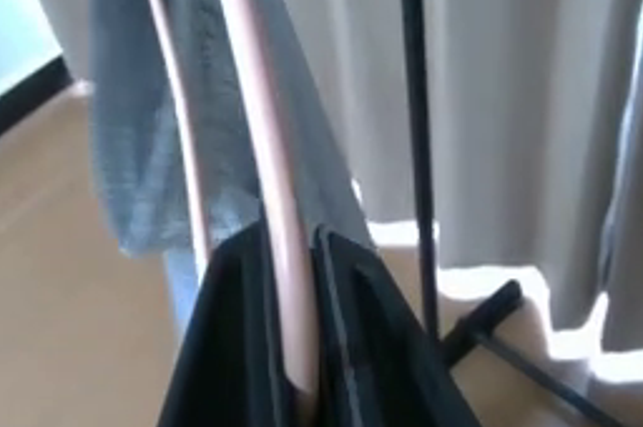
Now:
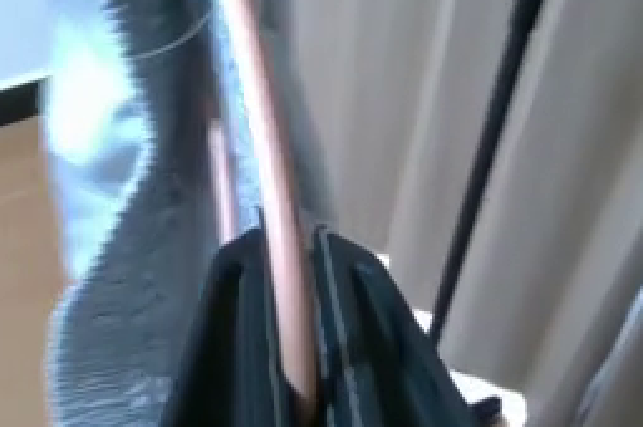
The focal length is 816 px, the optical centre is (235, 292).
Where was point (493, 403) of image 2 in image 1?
[510, 287]
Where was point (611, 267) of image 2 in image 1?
[582, 105]
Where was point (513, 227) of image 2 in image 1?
[469, 101]
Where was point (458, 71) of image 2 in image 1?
out of view
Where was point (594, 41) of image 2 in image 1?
out of view
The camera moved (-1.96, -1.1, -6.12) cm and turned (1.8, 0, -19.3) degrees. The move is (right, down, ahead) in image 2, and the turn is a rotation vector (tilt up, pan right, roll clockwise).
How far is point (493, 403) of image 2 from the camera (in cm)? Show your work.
Same point in image 1: (510, 287)
Lens distortion: small
Corrected for the turn = (510, 287) rotated by (-1.8, 0, 19.3) degrees = (492, 404)
Shift in x = 492 - 493 = -1 px, too small to triangulate
Estimated depth ≈ 129.8 cm
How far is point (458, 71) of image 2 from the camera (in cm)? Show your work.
Same point in image 1: out of view, so can't triangulate
Estimated depth ≈ 108.3 cm
